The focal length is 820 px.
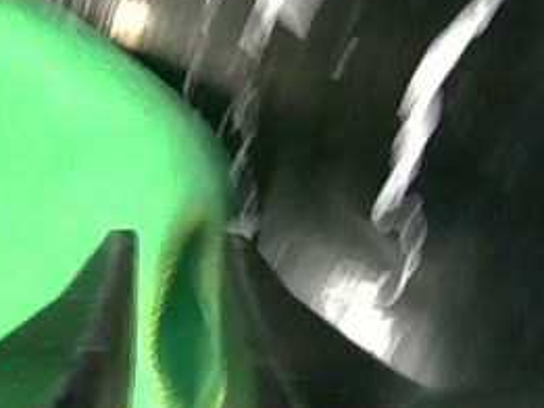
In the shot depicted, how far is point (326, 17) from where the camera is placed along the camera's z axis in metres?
0.18

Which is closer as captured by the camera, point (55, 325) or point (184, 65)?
point (55, 325)

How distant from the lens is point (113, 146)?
19.1 cm

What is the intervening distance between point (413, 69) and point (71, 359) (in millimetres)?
109

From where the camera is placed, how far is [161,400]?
0.642ft

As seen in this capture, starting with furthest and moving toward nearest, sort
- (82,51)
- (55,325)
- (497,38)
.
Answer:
(82,51)
(497,38)
(55,325)

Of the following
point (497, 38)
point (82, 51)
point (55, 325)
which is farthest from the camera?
point (82, 51)

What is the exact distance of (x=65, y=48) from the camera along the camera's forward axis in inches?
7.64

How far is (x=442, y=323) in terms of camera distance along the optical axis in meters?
0.19

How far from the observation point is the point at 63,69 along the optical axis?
19.4 centimetres

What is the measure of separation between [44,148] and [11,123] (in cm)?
1.1

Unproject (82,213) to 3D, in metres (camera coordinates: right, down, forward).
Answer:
(-0.047, 0.002, 0.198)

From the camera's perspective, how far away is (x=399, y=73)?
0.592ft

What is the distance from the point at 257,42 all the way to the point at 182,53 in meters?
0.02

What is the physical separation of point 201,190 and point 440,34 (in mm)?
64

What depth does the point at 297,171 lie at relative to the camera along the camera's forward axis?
0.626 ft

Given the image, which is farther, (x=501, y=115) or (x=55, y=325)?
(x=501, y=115)

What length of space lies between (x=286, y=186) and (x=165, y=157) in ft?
0.10

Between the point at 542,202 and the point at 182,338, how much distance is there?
0.281 feet

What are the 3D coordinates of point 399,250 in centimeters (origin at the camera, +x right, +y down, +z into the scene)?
(2.8, 1.0, 19.0)

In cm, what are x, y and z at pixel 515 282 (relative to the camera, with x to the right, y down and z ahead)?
(5.3, 1.7, 18.6)

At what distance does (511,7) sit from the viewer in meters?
0.17

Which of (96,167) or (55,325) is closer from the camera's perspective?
(55,325)
